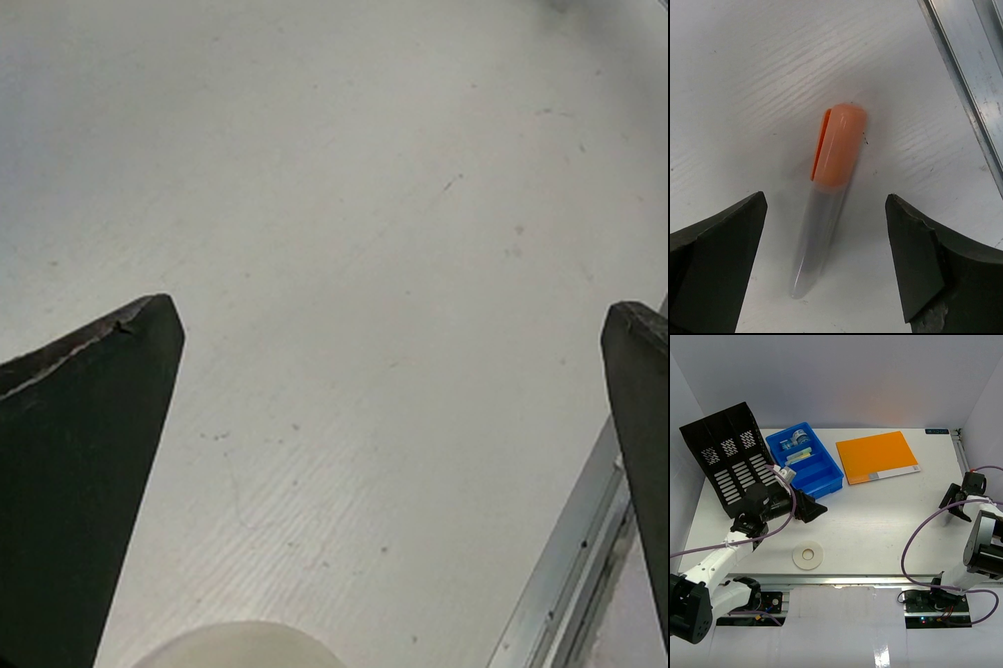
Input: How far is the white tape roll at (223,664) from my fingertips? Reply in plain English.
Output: 0.207 m away.
